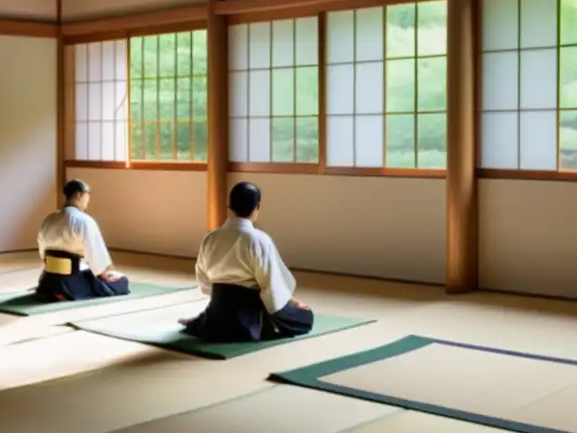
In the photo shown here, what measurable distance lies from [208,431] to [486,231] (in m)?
3.35

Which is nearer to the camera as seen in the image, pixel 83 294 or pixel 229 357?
pixel 229 357

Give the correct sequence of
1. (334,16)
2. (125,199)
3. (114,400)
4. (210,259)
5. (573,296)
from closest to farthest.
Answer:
(114,400) → (210,259) → (573,296) → (334,16) → (125,199)

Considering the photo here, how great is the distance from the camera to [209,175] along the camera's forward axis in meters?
8.01

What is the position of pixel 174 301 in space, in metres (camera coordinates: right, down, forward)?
(-0.67, 0.50, 6.23)

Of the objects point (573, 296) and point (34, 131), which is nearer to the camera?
point (573, 296)

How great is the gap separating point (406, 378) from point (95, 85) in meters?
5.63

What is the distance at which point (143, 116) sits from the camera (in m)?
8.84

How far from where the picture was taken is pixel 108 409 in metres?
3.85

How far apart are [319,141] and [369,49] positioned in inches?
29.7

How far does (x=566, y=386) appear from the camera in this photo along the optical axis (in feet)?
13.2

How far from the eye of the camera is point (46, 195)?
9288 mm

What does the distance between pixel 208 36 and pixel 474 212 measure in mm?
2645

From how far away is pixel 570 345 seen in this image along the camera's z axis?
4.82 metres

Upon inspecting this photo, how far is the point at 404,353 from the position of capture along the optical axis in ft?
15.4

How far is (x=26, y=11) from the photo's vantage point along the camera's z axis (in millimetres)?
8990

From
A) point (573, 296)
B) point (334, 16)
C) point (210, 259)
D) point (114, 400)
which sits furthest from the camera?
point (334, 16)

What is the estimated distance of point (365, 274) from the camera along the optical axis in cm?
709

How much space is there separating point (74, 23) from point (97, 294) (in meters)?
3.54

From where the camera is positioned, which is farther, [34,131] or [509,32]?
[34,131]

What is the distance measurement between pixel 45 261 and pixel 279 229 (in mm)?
2001

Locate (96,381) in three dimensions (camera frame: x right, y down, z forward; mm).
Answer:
(-771, 664, 4273)

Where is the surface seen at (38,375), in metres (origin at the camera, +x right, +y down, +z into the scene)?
(-1.04, 0.66, 4.44)
